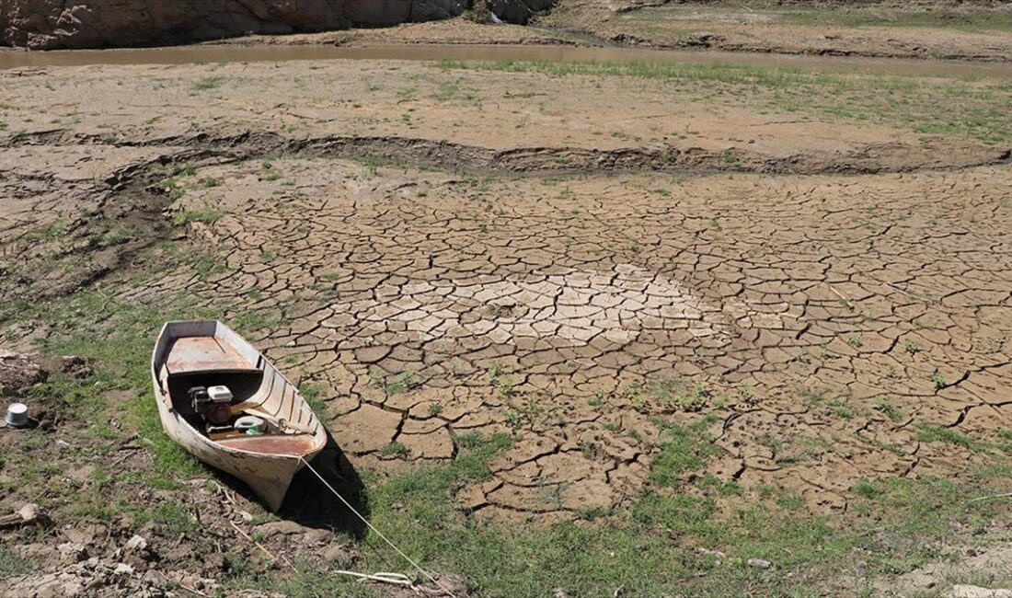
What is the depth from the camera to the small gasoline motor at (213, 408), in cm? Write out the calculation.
Edges: (188, 395), (233, 395)
Physical size across the view ≈ 26.1 cm
Size in pixels = 233 − 188 = 45 px
Focal length ≈ 930 px
Distance from the camera = focal length × physical size / size in pixels = 930 × 26.1 / 45 = 539.4 cm
